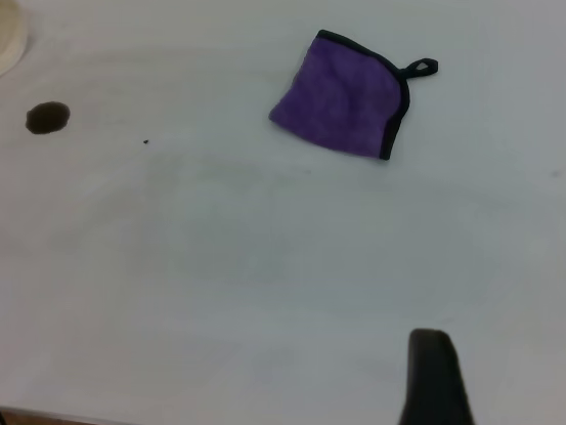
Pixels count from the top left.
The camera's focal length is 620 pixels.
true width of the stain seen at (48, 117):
39 mm
